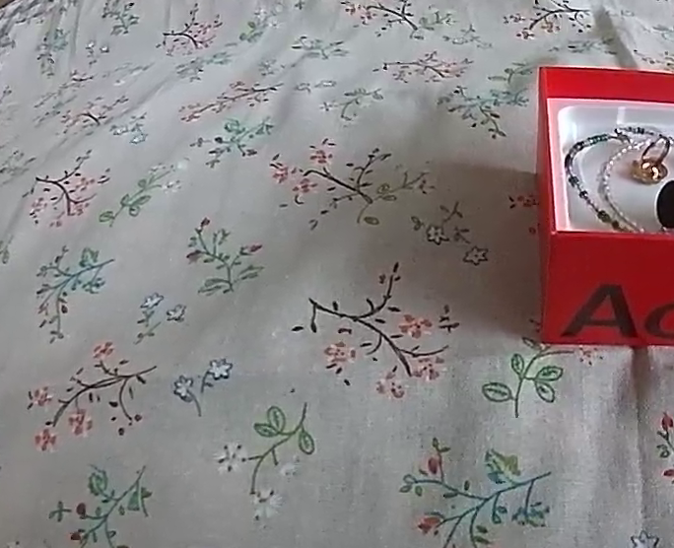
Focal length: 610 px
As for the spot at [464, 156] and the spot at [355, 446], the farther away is the spot at [464, 156].
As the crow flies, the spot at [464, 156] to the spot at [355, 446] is 14 centimetres.
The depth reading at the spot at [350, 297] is 23 centimetres.
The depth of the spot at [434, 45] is 37 centimetres.
